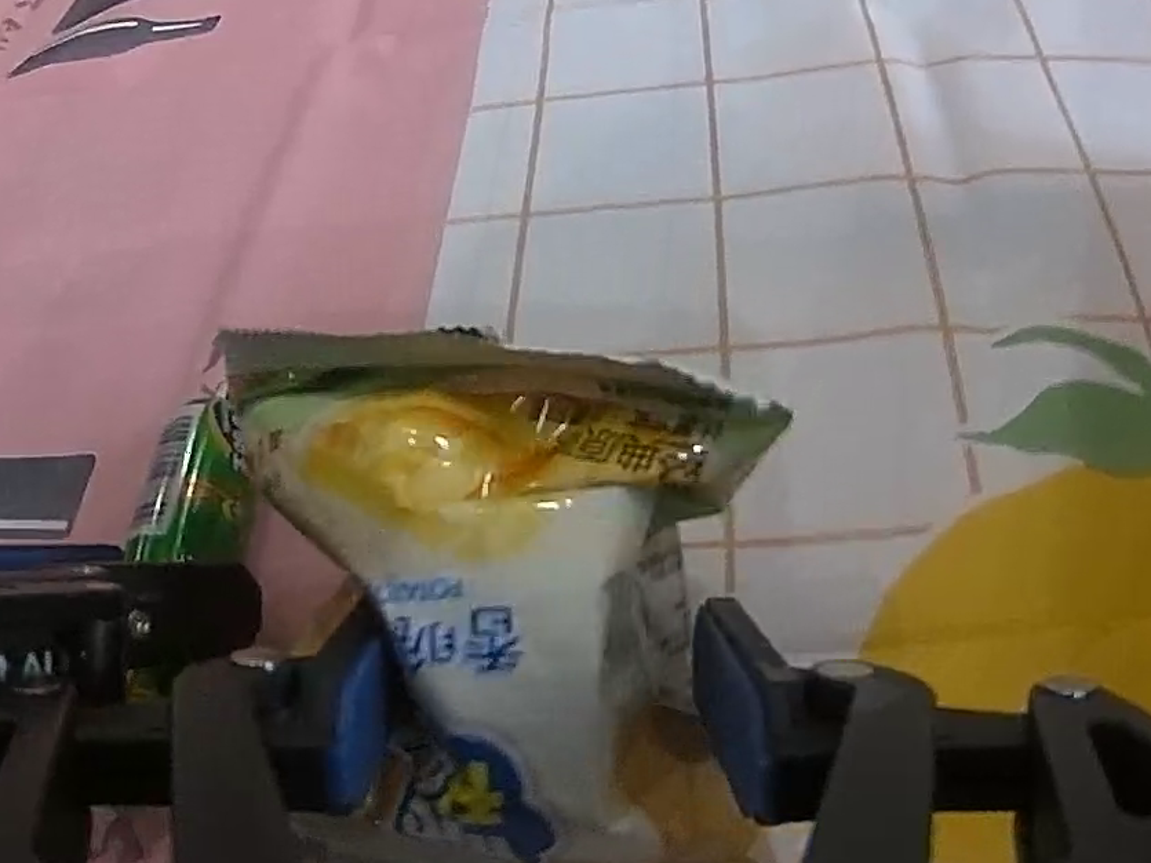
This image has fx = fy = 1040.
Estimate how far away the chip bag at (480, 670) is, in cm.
13.4
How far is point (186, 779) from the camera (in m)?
0.072
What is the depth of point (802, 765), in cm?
9.1
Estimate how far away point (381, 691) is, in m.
0.113
